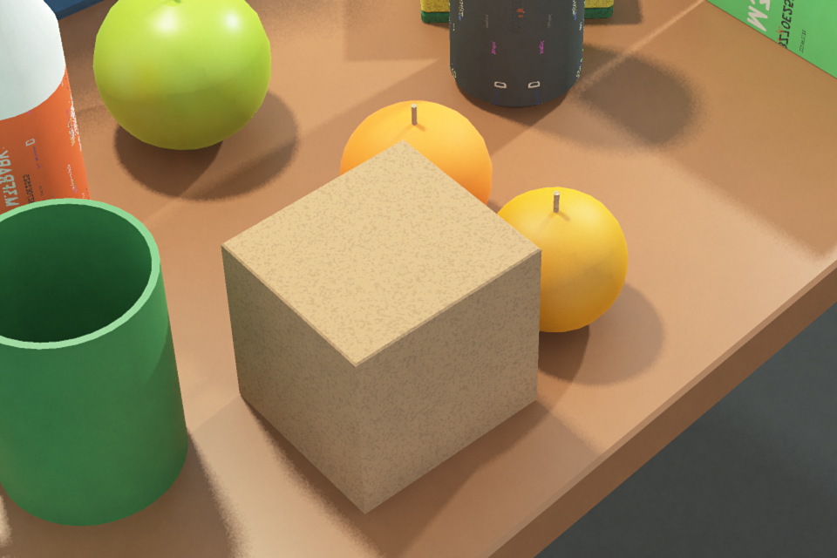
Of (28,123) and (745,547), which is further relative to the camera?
(745,547)

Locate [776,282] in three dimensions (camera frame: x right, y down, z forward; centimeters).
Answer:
(15.7, 0.2, 90.5)

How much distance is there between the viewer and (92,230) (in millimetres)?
806

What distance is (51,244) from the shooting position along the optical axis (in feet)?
2.661

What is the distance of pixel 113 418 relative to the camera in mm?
781

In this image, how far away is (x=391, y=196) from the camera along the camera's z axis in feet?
2.683

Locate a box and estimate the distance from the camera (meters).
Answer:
(384, 322), 0.771 meters

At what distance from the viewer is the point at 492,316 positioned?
0.800 metres

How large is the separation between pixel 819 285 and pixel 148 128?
0.308m

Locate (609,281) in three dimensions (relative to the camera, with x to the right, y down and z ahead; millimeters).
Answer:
(79, 1, 857)

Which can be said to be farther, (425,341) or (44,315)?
(44,315)

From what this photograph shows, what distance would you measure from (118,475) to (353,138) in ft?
0.623

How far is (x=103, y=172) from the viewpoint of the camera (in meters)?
0.963

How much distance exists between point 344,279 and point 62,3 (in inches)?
12.91

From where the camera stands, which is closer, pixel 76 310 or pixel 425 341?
pixel 425 341

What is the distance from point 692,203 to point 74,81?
306mm

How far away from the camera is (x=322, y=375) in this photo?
0.786m

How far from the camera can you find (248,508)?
824mm
